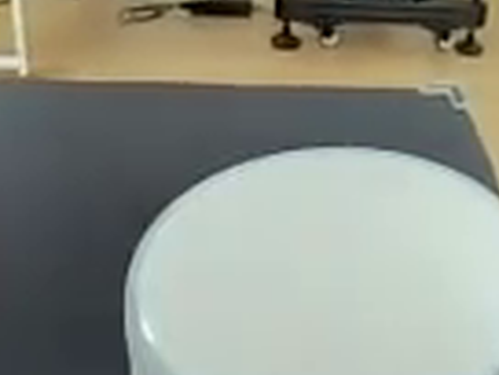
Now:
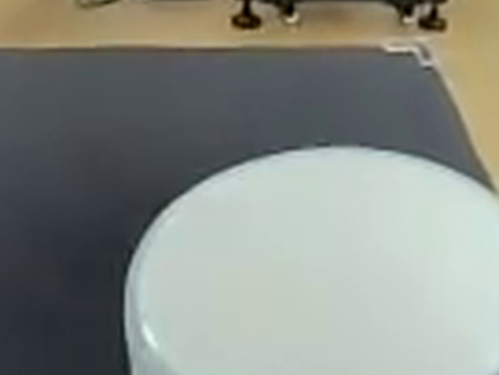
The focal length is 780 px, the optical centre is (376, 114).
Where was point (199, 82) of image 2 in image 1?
[237, 111]
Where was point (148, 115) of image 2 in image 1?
[198, 151]
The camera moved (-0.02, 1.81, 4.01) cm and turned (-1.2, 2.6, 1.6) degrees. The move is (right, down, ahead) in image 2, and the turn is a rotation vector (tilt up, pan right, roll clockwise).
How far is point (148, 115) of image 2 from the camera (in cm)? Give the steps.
In image 1: (198, 151)
Lens distortion: too large to triangulate
Estimated depth ≈ 50.6 cm
